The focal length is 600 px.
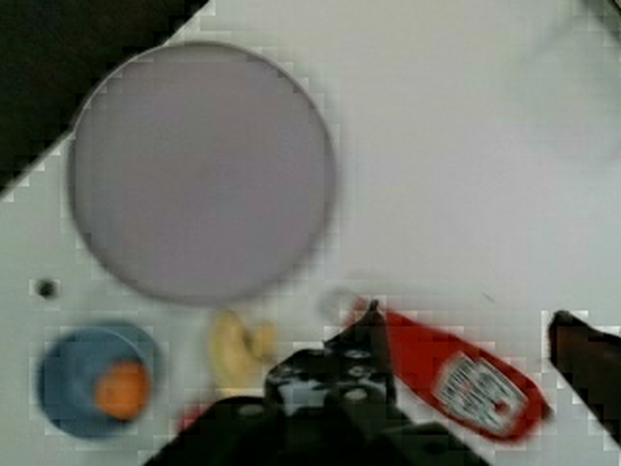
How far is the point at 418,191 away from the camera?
587 mm

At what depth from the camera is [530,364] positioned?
0.575 metres

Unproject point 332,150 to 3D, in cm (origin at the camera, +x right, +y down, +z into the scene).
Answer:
(2.2, -8.1, 59.1)

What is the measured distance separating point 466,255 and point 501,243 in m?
0.037

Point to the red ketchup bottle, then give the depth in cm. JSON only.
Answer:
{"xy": [464, 379], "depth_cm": 55.9}

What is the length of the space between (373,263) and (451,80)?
19.7 cm

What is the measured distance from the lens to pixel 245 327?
0.594 meters

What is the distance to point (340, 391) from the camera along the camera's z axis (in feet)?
0.354

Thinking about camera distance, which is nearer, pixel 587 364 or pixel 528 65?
pixel 587 364

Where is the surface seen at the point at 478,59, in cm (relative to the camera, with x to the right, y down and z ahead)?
(16.7, -17.3, 58.3)

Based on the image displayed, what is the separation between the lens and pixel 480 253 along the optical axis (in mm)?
582

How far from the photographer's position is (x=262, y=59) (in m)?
0.581

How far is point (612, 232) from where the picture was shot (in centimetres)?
57.3

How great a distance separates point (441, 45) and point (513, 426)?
1.232ft

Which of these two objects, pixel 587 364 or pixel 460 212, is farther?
pixel 460 212

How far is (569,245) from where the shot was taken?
1.889 feet

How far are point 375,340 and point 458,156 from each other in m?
0.479
